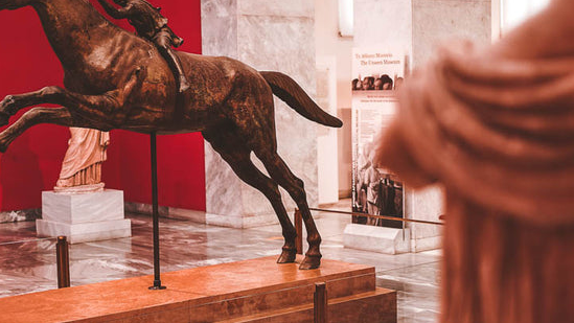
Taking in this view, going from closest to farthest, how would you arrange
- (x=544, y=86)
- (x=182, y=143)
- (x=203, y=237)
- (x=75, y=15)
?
(x=544, y=86), (x=75, y=15), (x=203, y=237), (x=182, y=143)

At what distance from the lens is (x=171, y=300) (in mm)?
5250

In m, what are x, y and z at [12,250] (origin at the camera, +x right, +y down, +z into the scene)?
(-3.32, 1.07, 10.42)

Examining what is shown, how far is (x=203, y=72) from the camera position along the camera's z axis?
575cm

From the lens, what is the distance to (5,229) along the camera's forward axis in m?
12.5

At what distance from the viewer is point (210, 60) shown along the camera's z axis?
5.92 m

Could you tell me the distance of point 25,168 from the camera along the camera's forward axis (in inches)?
534

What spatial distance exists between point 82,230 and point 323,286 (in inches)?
276

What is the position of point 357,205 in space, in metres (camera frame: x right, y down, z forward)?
(0.79, 0.49, 9.71)

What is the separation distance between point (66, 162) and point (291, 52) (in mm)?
3501

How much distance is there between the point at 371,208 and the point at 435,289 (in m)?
2.81

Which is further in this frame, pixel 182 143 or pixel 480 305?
pixel 182 143

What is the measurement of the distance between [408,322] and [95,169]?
6.55 meters

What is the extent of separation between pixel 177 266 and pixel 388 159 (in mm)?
7748

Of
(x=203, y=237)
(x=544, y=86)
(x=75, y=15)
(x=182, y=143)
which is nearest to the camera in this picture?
(x=544, y=86)

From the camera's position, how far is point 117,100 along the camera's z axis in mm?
5210

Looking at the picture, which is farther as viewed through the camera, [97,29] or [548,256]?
[97,29]

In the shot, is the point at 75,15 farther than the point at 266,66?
No

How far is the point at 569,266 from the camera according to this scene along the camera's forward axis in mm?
1223

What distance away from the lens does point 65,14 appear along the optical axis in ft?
17.0

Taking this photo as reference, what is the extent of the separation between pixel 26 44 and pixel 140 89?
8.94m

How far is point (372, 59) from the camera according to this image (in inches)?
374

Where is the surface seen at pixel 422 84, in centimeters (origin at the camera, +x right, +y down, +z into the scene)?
(21, -12, 130)
